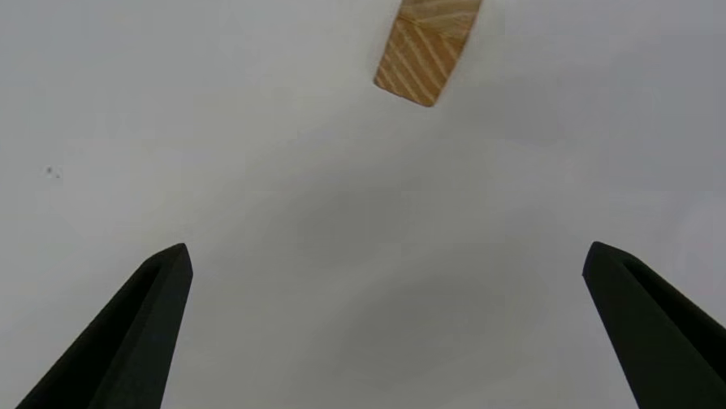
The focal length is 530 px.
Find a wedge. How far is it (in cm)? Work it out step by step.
Position in the image: (429, 41)
Endpoints: (394, 19), (464, 48)
Size in the image = √((464 - 394)² + (48 - 19)²) = 76 px
Actual size ≈ 2.5 cm
Distance from the camera = focal length × actual size / size in the image = 530 × 2.5 / 76 = 17.4 cm
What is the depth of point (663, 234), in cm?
21.1
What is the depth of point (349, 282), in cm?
23.3
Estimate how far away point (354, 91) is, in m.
0.202
